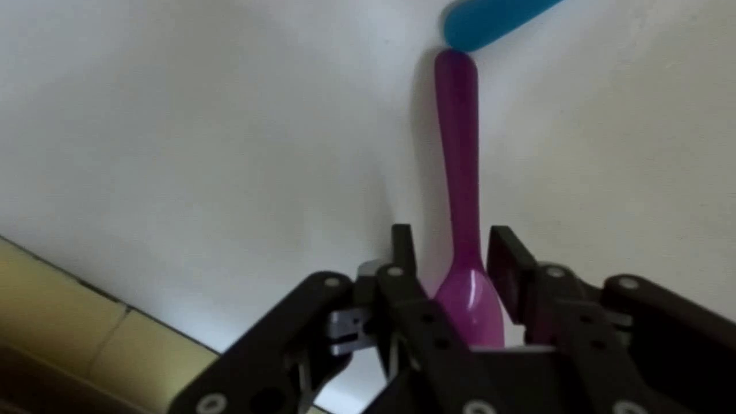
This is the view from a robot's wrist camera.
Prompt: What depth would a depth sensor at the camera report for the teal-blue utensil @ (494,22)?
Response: 0.185 m

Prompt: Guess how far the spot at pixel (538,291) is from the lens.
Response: 0.124 m

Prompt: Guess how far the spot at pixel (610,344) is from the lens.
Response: 0.088 m

